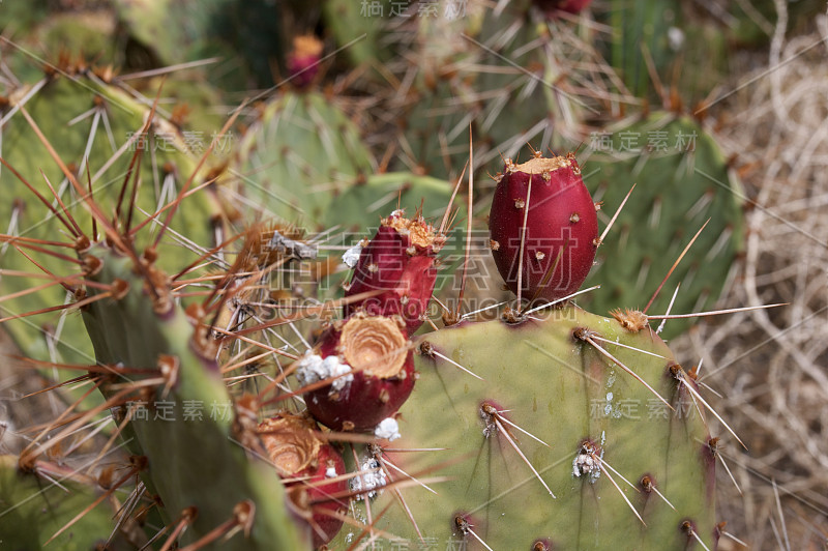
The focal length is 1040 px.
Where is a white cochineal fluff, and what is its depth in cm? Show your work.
Location: (323, 371)
Edges: (298, 368), (353, 376)
Apparent span = √((353 - 298)² + (376 - 368)²) = 56 px
Real span ≈ 1.9 cm
Depth = focal length × real span / apparent span = 1040 × 1.9 / 56 = 35.3 cm
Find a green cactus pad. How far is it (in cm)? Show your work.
Location: (664, 216)
Edges: (664, 113), (664, 335)
Apparent span = 335 - 113 = 222 px
Real span ≈ 13.9 cm
Depth = focal length × real span / apparent span = 1040 × 13.9 / 222 = 65.1 cm
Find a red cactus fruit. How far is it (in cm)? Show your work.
Location: (543, 227)
Edges: (538, 154), (546, 299)
Apparent span = √((546 - 538)² + (299 - 154)²) = 145 px
Real span ≈ 5.8 cm
Depth = focal length × real span / apparent span = 1040 × 5.8 / 145 = 41.6 cm
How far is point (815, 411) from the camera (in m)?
0.793
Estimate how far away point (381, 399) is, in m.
0.364
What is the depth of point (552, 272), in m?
0.417
